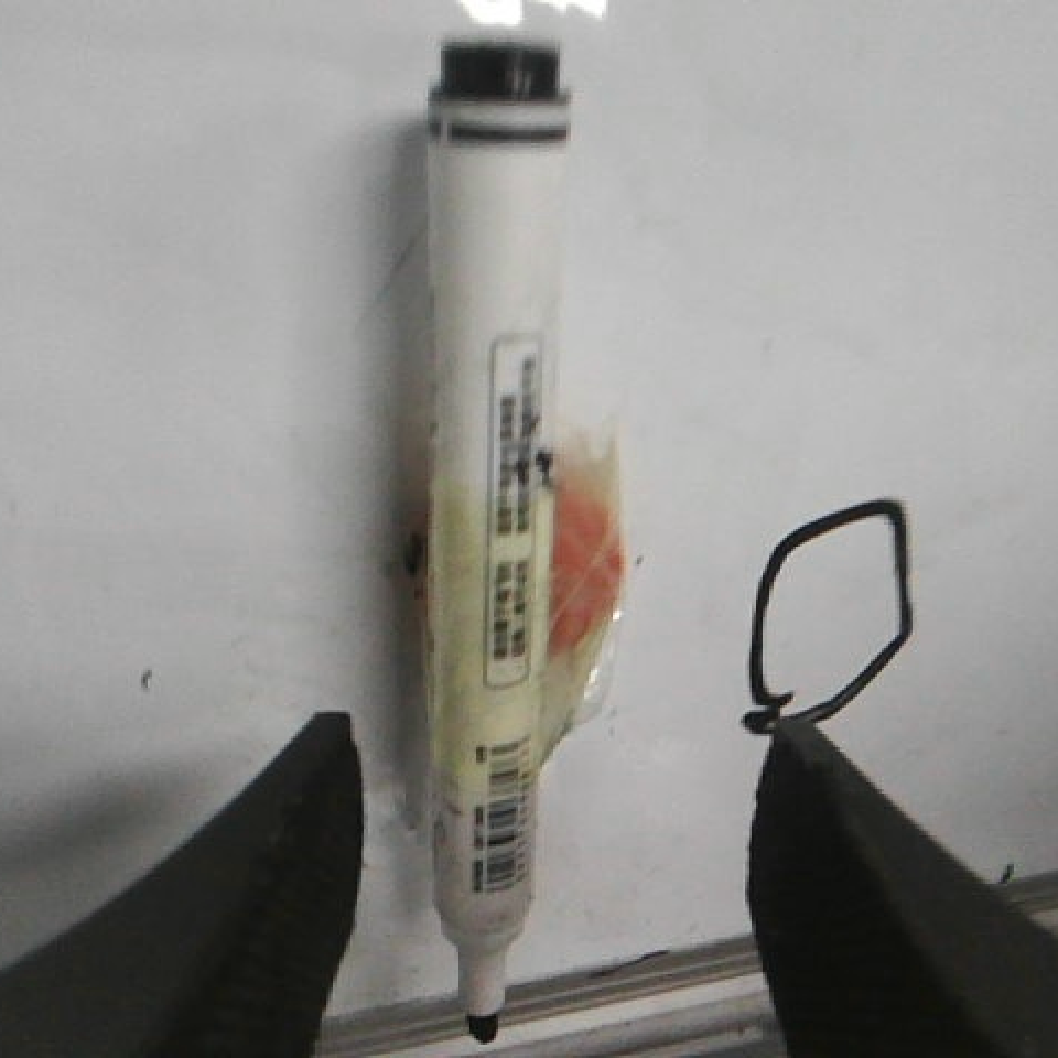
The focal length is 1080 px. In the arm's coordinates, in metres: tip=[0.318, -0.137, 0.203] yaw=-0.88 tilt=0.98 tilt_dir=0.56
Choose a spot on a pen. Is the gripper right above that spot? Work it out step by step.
Pen: pixel (497, 508)
Going straight down, the gripper lands at: (488, 905)
Error right in the picture ≈ -0.009 m
Error up in the picture ≈ 0.032 m
Picture right, in the arm's axes = (cos(yaw), sin(yaw)) = (cos(-0.88), sin(-0.88)) = (0.637, -0.771)
Picture up, in the arm's axes = (-sin(yaw), cos(yaw)) = (0.771, 0.637)
Move = error right × picture right + error up × picture up = -0.009 × (0.637, -0.771) + 0.032 × (0.771, 0.637) = (0.019, 0.027) m
Goal = tip + move = (0.318, -0.137) + (0.019, 0.027) = (0.337, -0.110) m
Distance to move = √(0.019² + 0.027²) = 0.033 m
Lined up (within 0.02 m)? 0.033 ≥ 0.02, so no
